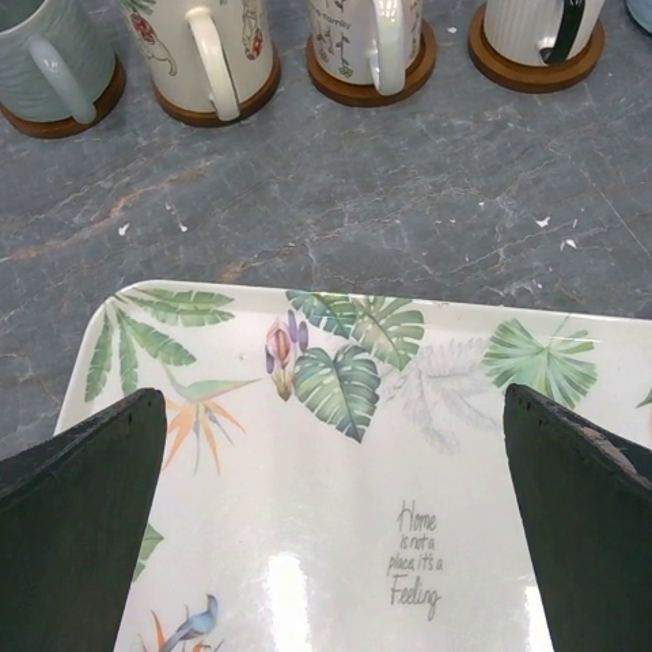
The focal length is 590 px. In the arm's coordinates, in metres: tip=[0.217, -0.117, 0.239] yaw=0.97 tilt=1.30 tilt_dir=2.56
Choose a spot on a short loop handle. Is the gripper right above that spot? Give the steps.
Short loop handle: at (44, 53)
Where the gripper would land: (359, 510)
Offset right in the image ≈ -0.214 m
Offset up in the image ≈ 0.301 m
Image right, in the arm's axes = (cos(yaw), sin(yaw)) = (cos(0.97), sin(0.97)) = (0.565, 0.825)
Image up, in the arm's axes = (-sin(yaw), cos(yaw)) = (-0.825, 0.565)
Move = offset right * image right + offset up * image up = -0.214 * (0.565, 0.825) + 0.301 * (-0.825, 0.565) = (-0.369, -0.006) m
Goal = tip + move = (0.217, -0.117) + (-0.369, -0.006) = (-0.152, -0.123) m
Length of the move = sqrt((-0.369)^2 + (-0.006)^2) = 0.369 m
Lined up (within 0.02 m)? 0.369 >= 0.02, so no
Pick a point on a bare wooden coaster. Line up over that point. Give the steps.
Bare wooden coaster: at (519, 78)
Where the gripper would land: (359, 510)
Offset right in the image ≈ 0.134 m
Offset up in the image ≈ 0.326 m
Image right, in the arm's axes = (cos(yaw), sin(yaw)) = (cos(0.97), sin(0.97)) = (0.565, 0.825)
Image up, in the arm's axes = (-sin(yaw), cos(yaw)) = (-0.825, 0.565)
Move = offset right * image right + offset up * image up = 0.134 * (0.565, 0.825) + 0.326 * (-0.825, 0.565) = (-0.193, 0.295) m
Goal = tip + move = (0.217, -0.117) + (-0.193, 0.295) = (0.024, 0.178) m
Length of the move = sqrt((-0.193)^2 + 0.295^2) = 0.353 m
Lined up already (within 0.02 m)? 0.353 >= 0.02, so no
